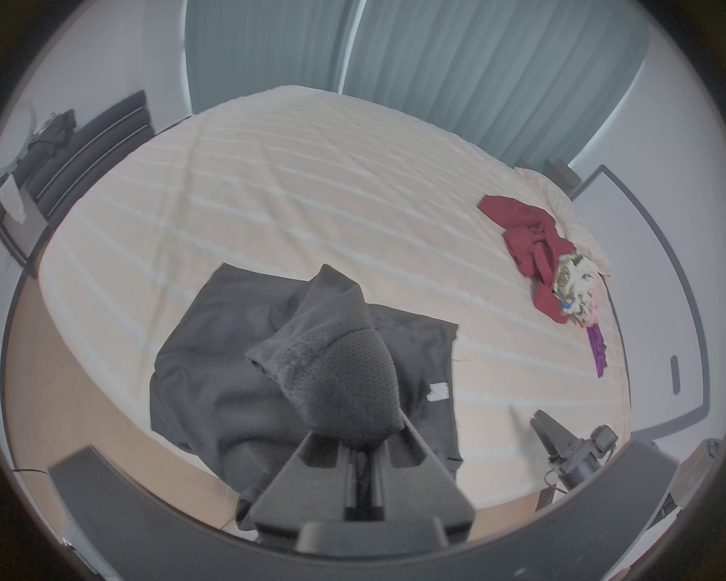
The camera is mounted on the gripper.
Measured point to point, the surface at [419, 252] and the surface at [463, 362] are 18.9 cm apart.
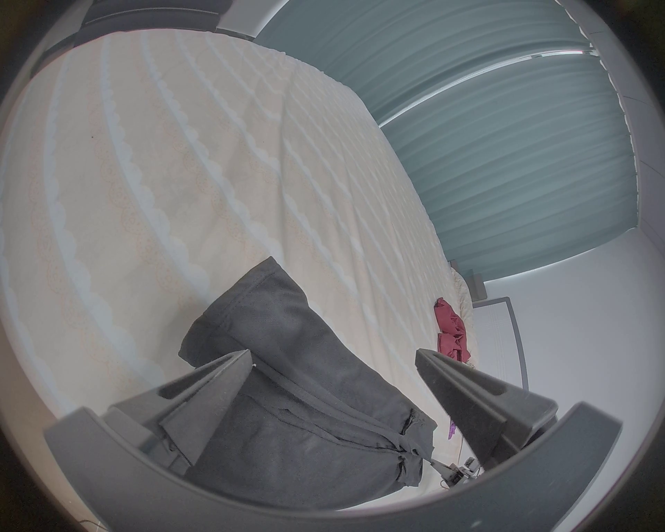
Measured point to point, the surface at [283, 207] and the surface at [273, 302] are 12.1 cm apart.
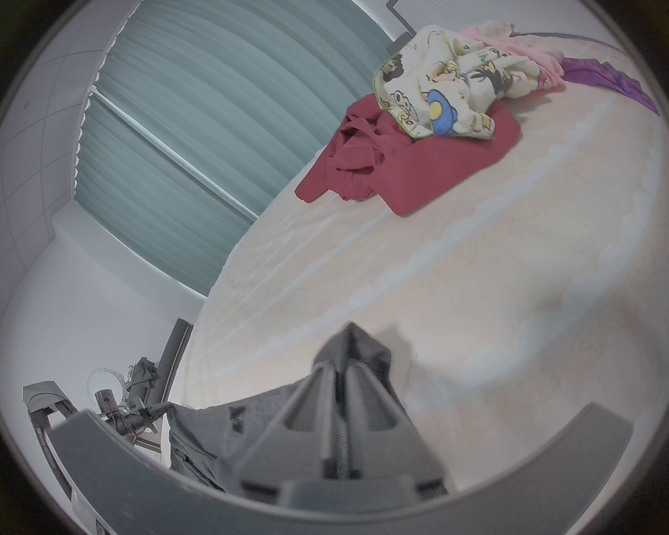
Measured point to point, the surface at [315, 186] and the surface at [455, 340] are 35.6 cm apart.
